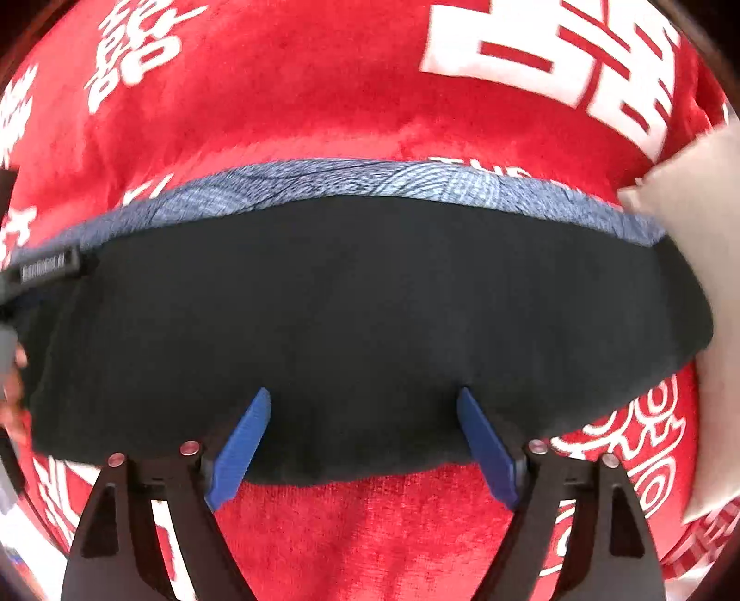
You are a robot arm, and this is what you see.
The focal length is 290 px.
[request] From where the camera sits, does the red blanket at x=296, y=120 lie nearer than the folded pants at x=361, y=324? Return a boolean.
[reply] false
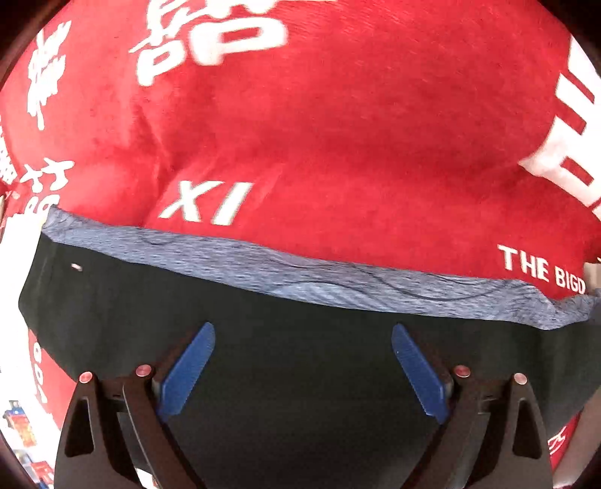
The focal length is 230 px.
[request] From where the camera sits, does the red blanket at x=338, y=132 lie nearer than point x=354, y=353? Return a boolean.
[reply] false
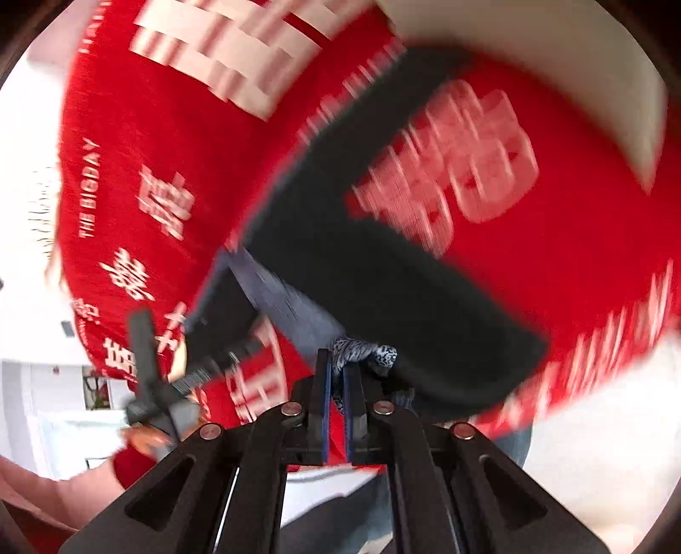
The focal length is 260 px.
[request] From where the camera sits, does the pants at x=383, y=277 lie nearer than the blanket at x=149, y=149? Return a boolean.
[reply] true
